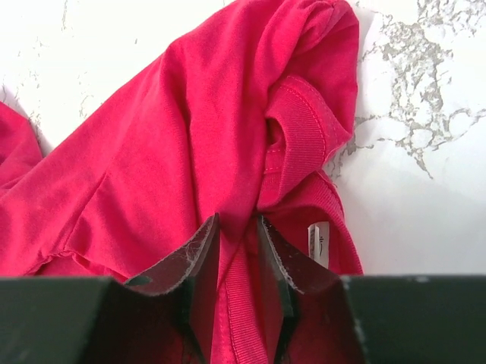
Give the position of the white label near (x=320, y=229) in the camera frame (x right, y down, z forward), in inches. (1.5, 0.9, 5.5)
